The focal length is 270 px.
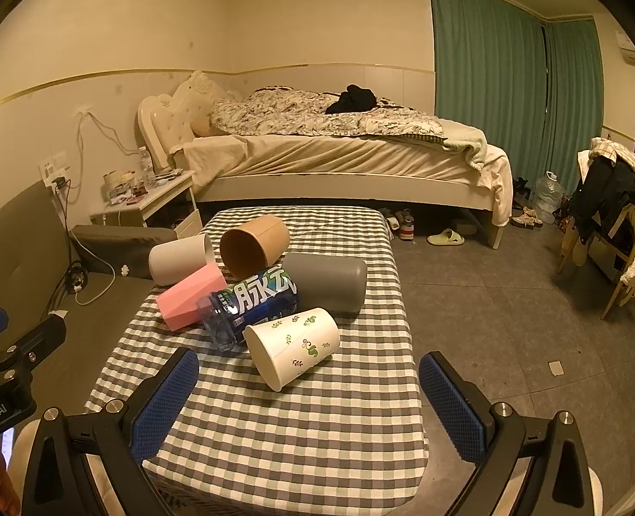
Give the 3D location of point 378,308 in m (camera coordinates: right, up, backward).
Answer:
(0.081, -0.066, -0.341)

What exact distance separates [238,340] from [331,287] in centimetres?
12.0

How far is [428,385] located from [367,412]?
0.160m

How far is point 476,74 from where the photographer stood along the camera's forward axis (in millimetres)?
1934

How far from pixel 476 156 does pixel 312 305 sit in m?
1.279

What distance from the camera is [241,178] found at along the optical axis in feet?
4.348

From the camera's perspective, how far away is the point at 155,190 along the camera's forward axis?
998mm

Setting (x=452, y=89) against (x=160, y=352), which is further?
(x=452, y=89)

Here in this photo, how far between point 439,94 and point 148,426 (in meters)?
3.050

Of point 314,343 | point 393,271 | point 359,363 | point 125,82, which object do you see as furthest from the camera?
point 125,82

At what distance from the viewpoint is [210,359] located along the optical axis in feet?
0.910

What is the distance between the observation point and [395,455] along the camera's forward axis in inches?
7.14

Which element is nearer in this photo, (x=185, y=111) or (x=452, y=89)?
(x=185, y=111)

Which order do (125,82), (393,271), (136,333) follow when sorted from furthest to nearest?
(125,82)
(393,271)
(136,333)

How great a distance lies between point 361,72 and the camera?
7.051 ft

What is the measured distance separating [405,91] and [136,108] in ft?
7.760

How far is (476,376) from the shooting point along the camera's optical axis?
2.411ft

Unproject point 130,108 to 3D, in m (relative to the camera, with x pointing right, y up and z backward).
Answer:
(-1.048, 0.878, -1.050)

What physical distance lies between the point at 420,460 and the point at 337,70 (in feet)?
9.406

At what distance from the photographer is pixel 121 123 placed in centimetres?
101.0

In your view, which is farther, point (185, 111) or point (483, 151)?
point (185, 111)

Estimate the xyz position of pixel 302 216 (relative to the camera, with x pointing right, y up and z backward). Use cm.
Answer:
(-3.3, 9.1, -57.5)

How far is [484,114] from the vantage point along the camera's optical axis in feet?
7.109
